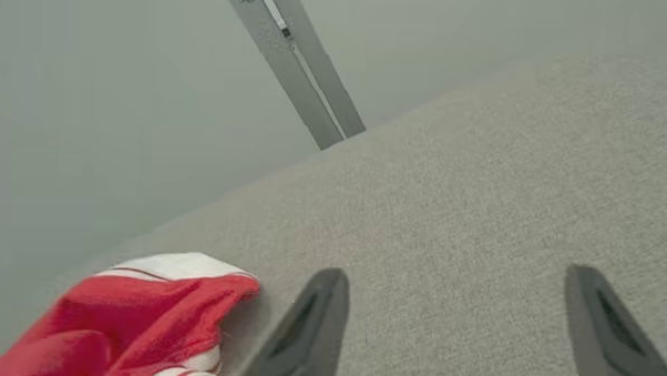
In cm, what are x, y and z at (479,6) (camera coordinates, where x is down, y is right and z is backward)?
(-24.6, 19.7, -73.8)

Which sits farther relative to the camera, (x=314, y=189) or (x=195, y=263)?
(x=314, y=189)

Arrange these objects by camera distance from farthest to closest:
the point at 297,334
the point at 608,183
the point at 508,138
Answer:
the point at 508,138 > the point at 608,183 > the point at 297,334

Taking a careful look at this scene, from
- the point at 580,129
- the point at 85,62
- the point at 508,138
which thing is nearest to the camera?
the point at 580,129

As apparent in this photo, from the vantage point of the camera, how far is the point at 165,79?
79.2 cm

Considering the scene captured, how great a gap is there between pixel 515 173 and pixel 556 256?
0.08 m

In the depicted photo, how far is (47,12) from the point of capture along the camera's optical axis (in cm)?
75.2

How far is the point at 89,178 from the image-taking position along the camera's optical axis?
0.85 m

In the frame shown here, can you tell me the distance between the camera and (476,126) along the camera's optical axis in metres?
0.40

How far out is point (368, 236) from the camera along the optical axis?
0.34m

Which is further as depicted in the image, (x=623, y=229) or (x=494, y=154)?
(x=494, y=154)

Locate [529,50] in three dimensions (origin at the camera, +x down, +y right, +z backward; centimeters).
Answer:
(-19.7, 27.7, -76.1)

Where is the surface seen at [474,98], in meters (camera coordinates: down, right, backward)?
(-0.074, 0.116, -0.446)

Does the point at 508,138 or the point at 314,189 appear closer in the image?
the point at 508,138

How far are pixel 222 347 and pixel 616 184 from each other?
23.5 cm

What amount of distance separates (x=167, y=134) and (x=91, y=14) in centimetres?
17.1

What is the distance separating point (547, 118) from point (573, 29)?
18.29 inches

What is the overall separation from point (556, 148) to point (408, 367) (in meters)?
0.17

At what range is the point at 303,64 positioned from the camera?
0.79m

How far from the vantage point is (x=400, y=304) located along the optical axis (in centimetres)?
27.4

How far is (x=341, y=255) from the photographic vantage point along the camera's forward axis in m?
0.34

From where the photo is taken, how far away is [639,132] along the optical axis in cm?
29.6

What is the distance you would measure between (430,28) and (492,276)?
0.56 metres
